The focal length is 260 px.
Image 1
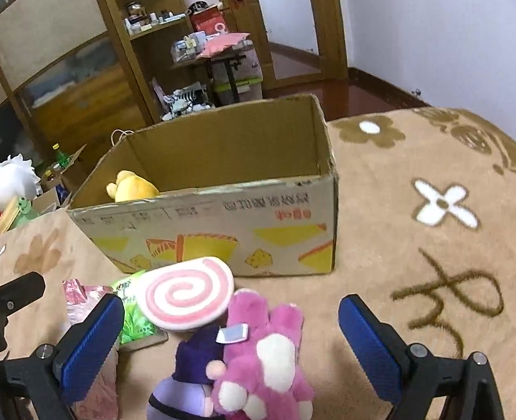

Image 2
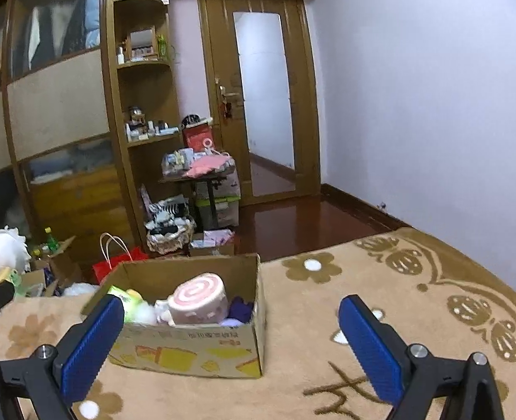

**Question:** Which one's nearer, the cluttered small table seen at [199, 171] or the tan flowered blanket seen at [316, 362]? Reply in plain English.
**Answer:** Of the cluttered small table seen at [199, 171] and the tan flowered blanket seen at [316, 362], the one in front from the camera's view is the tan flowered blanket.

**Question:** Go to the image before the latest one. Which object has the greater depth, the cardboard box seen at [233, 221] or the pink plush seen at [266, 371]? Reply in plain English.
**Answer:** Between the cardboard box seen at [233, 221] and the pink plush seen at [266, 371], the more distant from the lens is the cardboard box.

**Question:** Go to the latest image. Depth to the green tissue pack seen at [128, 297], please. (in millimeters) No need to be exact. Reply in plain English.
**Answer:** The distance from the camera to the green tissue pack seen at [128, 297] is 320 millimeters.

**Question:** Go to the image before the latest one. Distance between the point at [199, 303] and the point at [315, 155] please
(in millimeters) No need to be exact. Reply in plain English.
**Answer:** distance from the point at [199, 303] to the point at [315, 155] is roughly 208 millimeters

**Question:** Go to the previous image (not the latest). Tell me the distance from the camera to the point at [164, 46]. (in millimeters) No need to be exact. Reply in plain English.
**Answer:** Seen from the camera, the point at [164, 46] lies at a depth of 1122 millimeters.

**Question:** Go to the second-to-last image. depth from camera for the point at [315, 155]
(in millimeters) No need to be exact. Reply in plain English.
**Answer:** The camera is separated from the point at [315, 155] by 293 millimeters.

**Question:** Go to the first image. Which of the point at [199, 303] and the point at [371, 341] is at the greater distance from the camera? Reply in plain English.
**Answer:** Of the pair the point at [199, 303] and the point at [371, 341], the one farther out is the point at [199, 303].

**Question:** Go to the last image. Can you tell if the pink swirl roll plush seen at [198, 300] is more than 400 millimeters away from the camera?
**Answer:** No.

